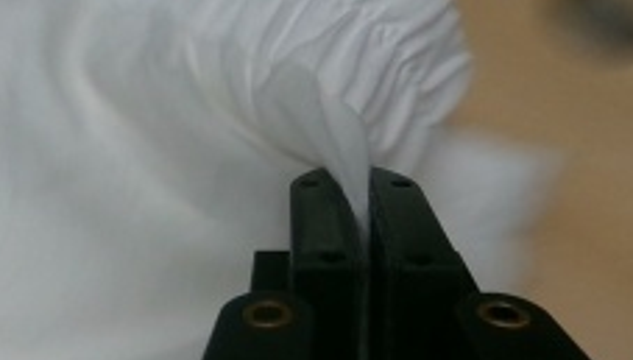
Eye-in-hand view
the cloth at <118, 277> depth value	0.144 m.
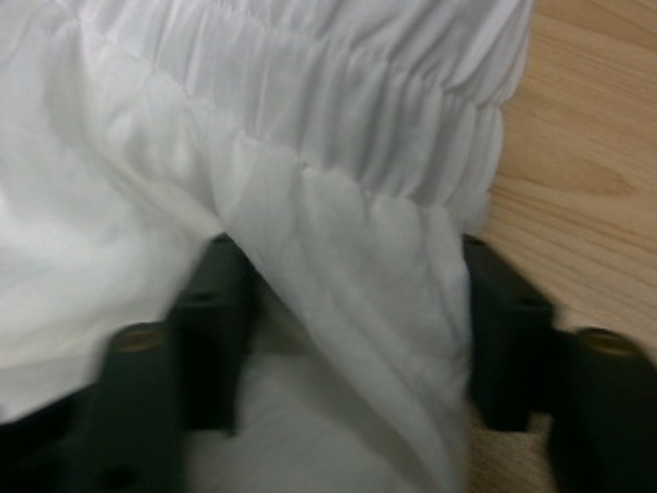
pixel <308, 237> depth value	0.088 m.
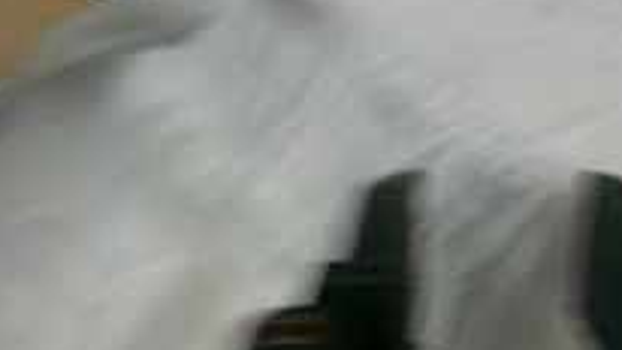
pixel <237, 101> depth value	0.303 m.
